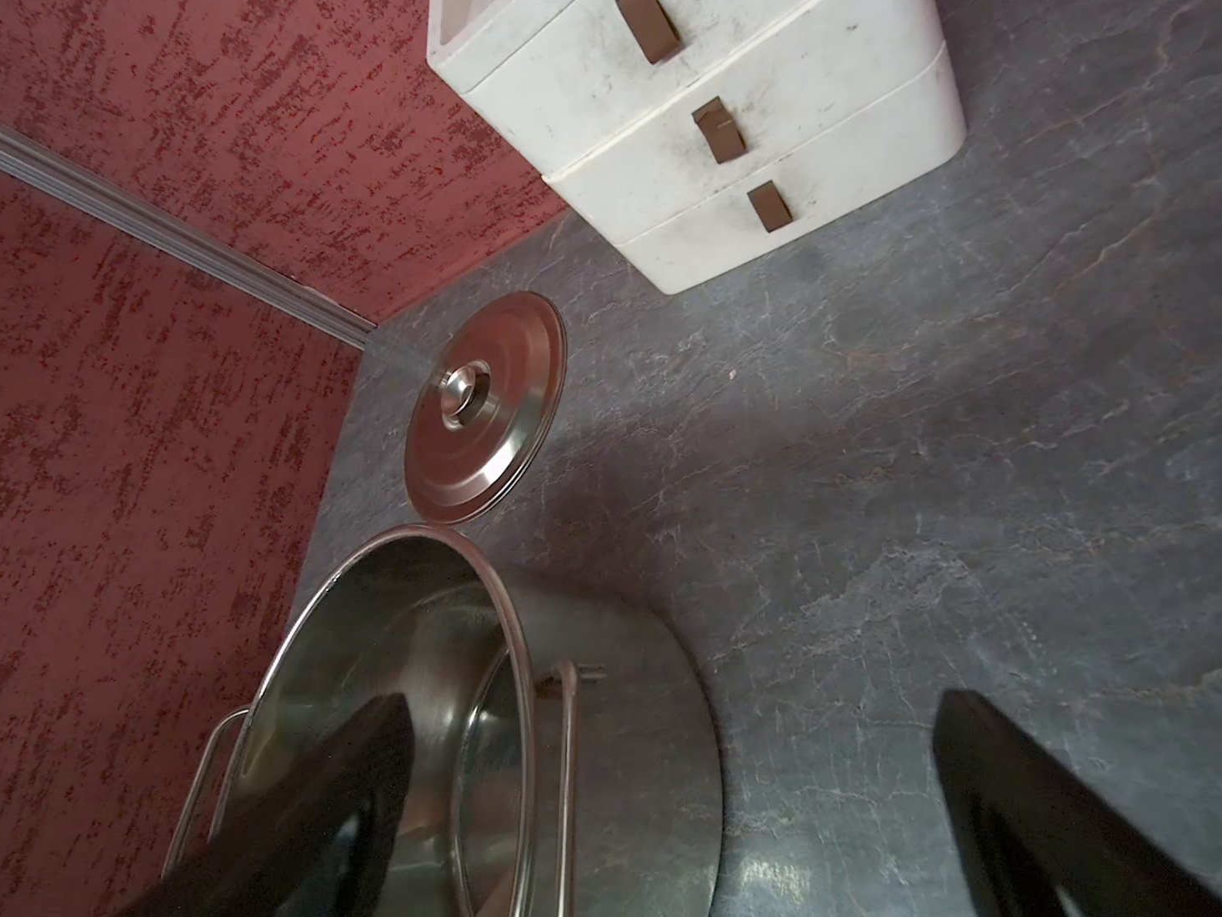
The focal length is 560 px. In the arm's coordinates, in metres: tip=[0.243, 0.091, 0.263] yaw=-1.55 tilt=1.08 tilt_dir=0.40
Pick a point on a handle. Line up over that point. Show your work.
Handle: pixel (649, 24)
Where the gripper would land: (965, 735)
Gap right in the picture ≈ -0.051 m
Gap up in the picture ≈ 0.323 m
Picture right, in the arm's axes = (cos(yaw), sin(yaw)) = (cos(-1.55), sin(-1.55)) = (0.021, -1.000)
Picture up, in the arm's axes = (-sin(yaw), cos(yaw)) = (1.000, 0.021)
Move = gap right * picture right + gap up * picture up = -0.051 * (0.021, -1.000) + 0.323 * (1.000, 0.021) = (0.322, 0.058) m
New position = tip + move = (0.243, 0.091) + (0.322, 0.058) = (0.565, 0.149) m
Length of the move = sqrt(0.322^2 + 0.058^2) = 0.327 m
Lined up before the move (within 0.02 m)? 0.327 >= 0.02, so no
